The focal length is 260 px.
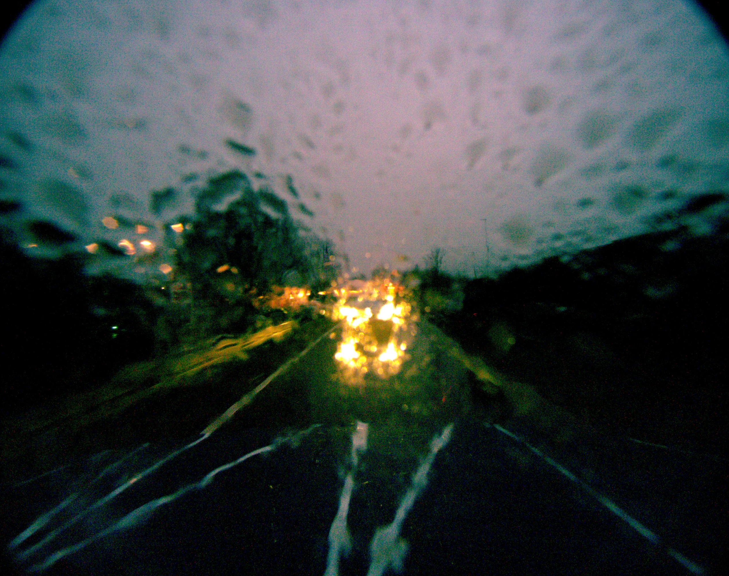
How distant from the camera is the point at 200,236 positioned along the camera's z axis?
30.8 feet

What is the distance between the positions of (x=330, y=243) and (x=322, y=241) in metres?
1.23

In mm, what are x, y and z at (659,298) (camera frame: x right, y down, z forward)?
(10223, 383, 9027)

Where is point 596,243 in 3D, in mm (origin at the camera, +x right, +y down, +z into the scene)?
(11657, -2212, 13186)

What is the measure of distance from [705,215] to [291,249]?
55.9 metres

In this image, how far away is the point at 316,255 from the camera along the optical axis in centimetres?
2269

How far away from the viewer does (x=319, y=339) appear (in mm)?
9338

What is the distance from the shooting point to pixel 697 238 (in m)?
8.96

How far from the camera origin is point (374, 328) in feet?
31.4

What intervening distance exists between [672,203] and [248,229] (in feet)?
198

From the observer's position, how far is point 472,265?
53520 mm

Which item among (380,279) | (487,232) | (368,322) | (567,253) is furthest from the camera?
(380,279)

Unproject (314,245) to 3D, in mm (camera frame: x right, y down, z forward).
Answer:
(-4555, -3834, 23669)

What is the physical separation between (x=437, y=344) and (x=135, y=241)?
72.6 ft

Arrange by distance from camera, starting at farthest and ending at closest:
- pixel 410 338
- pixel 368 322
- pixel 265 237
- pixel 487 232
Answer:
1. pixel 487 232
2. pixel 265 237
3. pixel 368 322
4. pixel 410 338

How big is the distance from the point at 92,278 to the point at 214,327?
25.8m

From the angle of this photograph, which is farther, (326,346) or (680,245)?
(680,245)

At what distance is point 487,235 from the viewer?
24.9m

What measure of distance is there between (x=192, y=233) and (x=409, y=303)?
164 ft

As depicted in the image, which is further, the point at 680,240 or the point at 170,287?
the point at 170,287

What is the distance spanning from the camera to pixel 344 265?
2381cm

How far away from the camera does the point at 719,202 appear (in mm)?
36949
